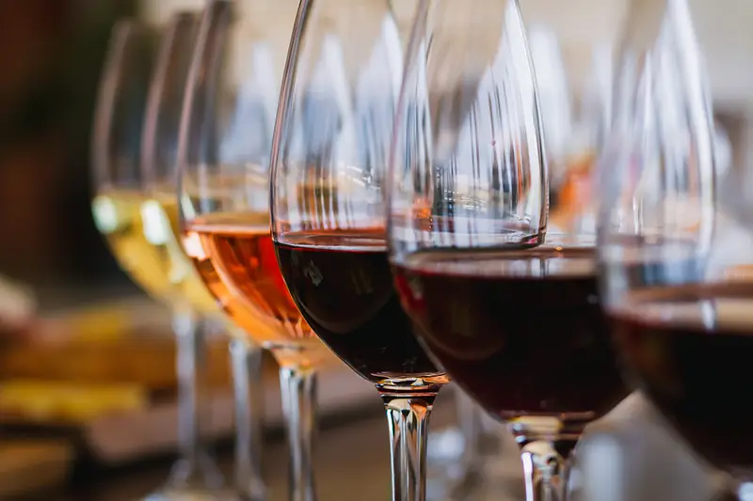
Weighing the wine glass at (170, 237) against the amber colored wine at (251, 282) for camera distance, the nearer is the amber colored wine.
